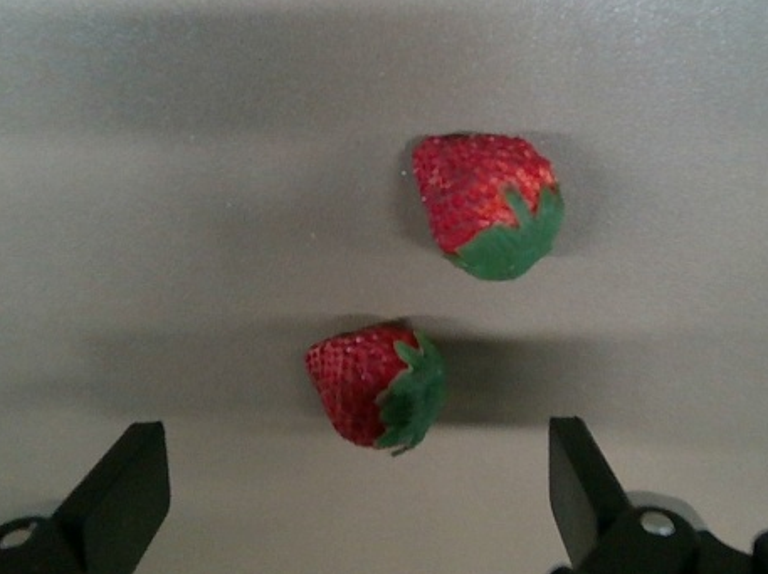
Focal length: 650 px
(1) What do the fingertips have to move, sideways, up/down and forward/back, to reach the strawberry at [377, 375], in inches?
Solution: 0.2 inches to the right, then 0.7 inches up, then 0.3 inches back.
